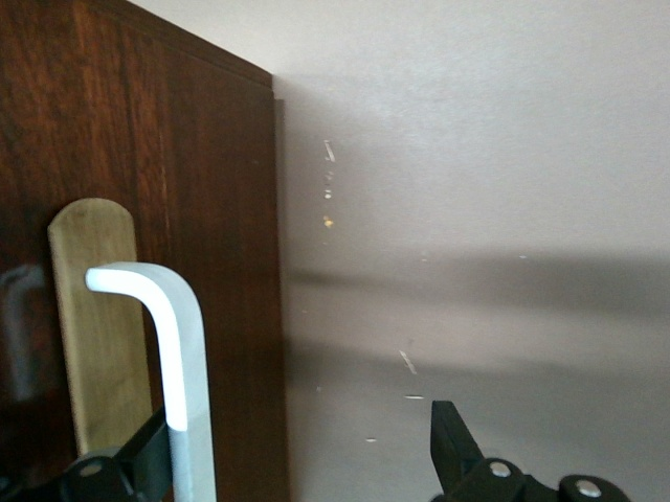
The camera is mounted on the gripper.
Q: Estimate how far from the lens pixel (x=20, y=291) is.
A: 11.5cm.
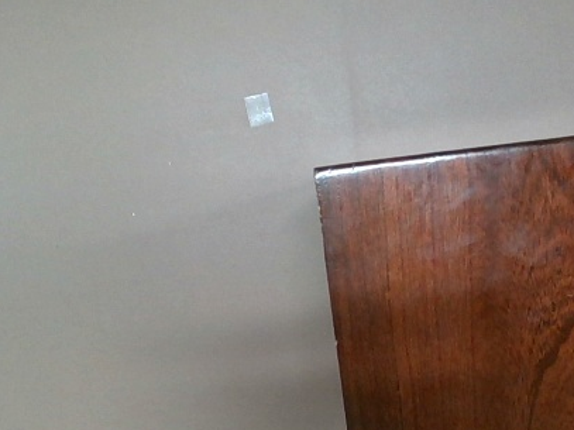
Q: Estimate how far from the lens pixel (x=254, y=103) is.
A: 55.1cm.
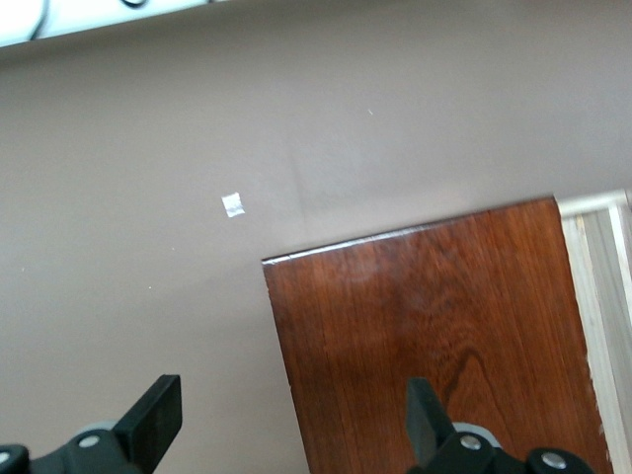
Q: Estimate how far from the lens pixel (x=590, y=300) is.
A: 40.3cm.
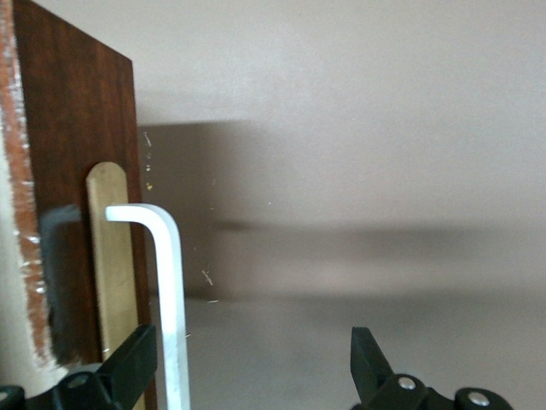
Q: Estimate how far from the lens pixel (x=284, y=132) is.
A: 29.0cm.
